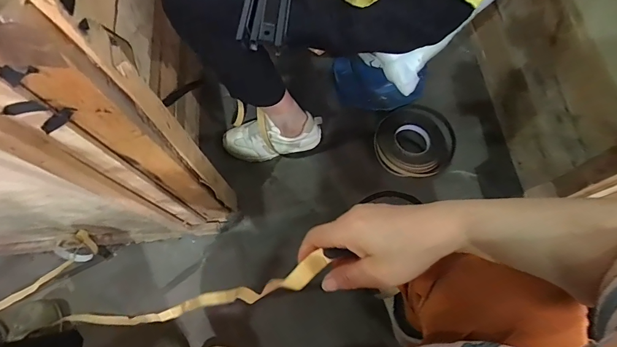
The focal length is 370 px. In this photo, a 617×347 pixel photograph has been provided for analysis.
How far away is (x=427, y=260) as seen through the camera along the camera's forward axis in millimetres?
282

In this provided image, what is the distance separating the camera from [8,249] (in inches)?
29.81

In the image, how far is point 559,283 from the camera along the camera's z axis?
0.306 meters

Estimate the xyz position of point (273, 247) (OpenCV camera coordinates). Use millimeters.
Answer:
(-73, 156, 778)

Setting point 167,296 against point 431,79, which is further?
point 431,79

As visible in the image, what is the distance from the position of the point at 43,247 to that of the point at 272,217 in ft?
1.565

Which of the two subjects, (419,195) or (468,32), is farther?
(468,32)

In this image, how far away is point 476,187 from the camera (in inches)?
31.50

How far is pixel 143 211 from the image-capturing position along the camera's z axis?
61.3 centimetres

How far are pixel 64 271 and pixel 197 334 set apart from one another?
12.63 inches

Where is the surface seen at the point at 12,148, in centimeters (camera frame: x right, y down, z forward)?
(-29.0, -2.5, 36.2)

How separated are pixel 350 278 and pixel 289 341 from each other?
0.500m

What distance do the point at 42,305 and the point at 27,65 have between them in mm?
638

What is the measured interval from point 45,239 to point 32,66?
59.9cm

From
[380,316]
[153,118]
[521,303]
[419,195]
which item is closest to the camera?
[521,303]

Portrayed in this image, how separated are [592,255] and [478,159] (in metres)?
0.650

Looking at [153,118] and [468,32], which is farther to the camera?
[468,32]

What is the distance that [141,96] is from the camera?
0.377 meters

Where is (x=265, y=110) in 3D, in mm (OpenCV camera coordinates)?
(-87, -130, 756)

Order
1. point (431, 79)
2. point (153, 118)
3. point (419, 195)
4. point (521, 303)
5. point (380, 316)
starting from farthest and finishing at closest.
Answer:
point (431, 79), point (419, 195), point (380, 316), point (153, 118), point (521, 303)

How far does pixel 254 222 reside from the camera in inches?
32.41

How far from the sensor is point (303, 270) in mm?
315

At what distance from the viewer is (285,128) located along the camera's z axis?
788 mm
